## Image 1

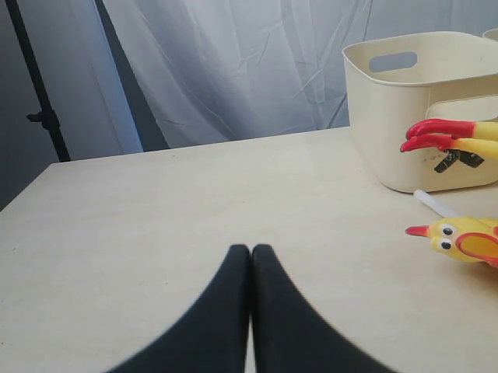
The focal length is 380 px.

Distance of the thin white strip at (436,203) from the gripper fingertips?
approximately 38.9 cm
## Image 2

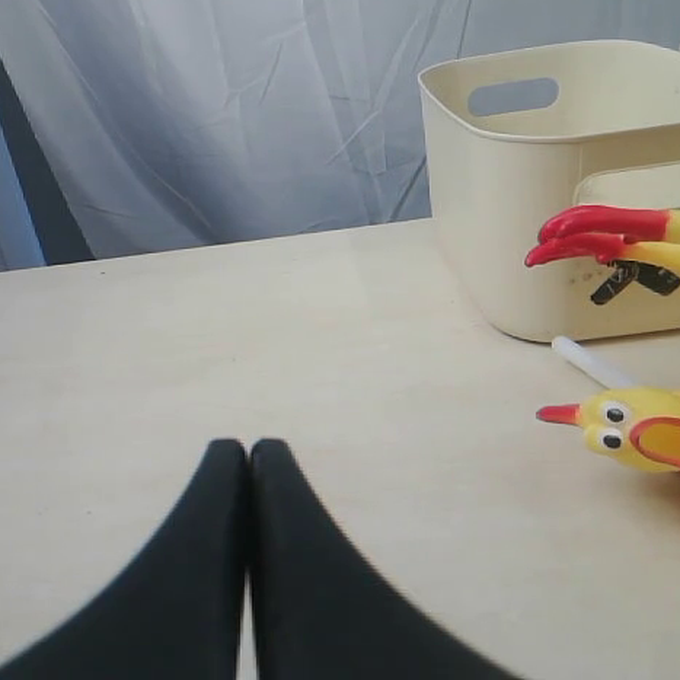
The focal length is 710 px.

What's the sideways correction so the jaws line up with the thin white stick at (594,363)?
21.4 cm right
